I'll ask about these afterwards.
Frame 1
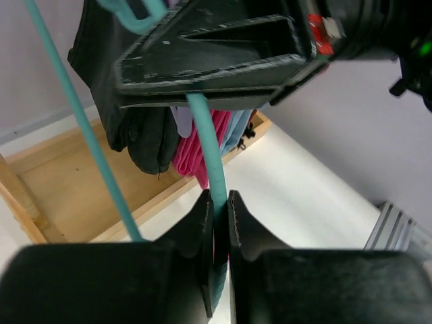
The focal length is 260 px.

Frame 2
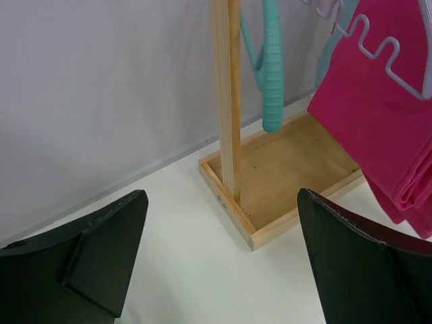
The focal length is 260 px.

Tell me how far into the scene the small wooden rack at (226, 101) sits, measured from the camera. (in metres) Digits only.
0.386
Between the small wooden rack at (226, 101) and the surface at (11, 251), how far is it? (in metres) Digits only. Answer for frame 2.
0.346
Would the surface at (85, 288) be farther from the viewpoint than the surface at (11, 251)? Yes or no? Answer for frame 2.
yes
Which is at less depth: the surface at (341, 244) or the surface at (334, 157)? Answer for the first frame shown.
surface at (341, 244)
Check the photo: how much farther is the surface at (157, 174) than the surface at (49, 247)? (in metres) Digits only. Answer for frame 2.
0.604
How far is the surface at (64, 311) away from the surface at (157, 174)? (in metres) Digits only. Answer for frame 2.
0.608
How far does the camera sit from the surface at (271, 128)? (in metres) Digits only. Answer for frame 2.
0.206
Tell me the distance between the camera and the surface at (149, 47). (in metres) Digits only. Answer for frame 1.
0.109
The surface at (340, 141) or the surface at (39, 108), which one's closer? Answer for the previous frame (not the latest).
surface at (39, 108)
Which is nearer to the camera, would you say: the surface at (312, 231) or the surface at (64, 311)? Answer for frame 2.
surface at (64, 311)
